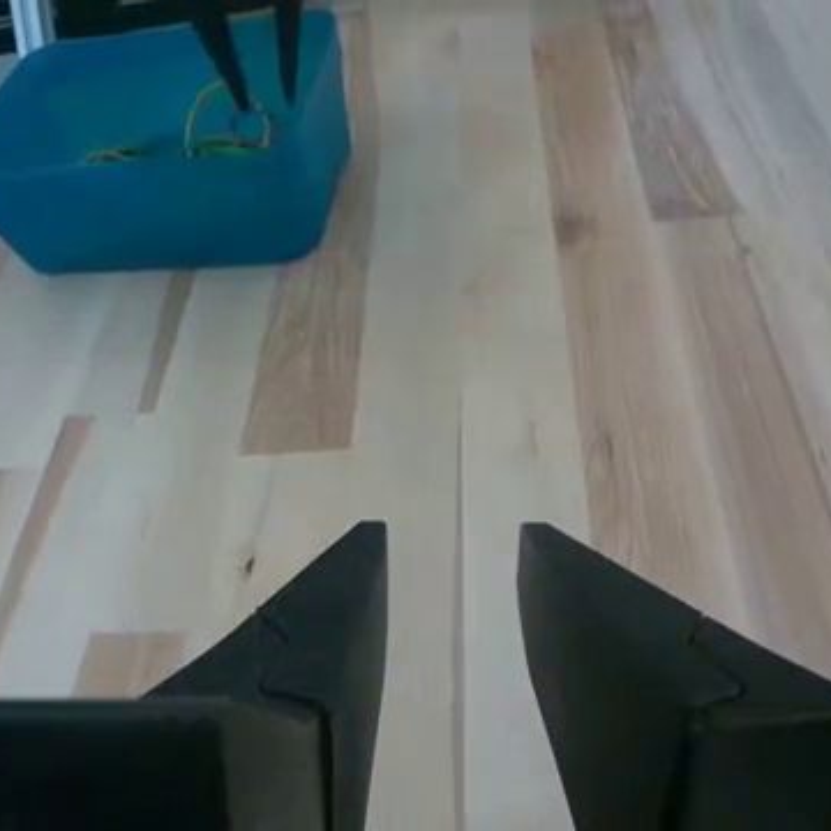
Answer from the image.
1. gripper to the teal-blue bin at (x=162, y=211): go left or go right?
left
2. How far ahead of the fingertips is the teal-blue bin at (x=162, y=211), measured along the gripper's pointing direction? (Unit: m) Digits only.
0.273
